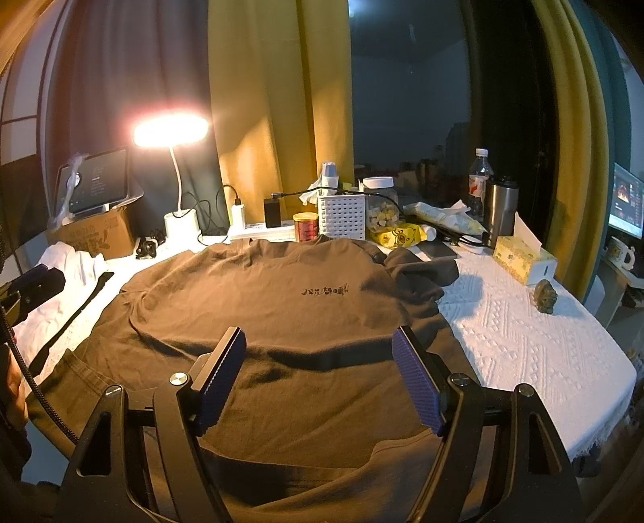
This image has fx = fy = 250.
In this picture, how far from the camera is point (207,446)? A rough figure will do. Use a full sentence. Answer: The distance from the camera to point (207,446) is 0.16 m.
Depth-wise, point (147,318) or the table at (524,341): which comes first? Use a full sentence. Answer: Of point (147,318) and the table at (524,341), the one in front from the camera's view is the table at (524,341).
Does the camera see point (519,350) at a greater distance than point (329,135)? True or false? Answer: False.
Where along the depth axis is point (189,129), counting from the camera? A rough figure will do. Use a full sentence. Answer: Judging by eye, point (189,129) is 0.43 m from the camera.
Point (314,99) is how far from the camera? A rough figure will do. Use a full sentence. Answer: The photo places point (314,99) at a depth of 0.46 m.
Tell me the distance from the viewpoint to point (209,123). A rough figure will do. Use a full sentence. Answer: Looking through the camera, point (209,123) is about 0.49 m away.
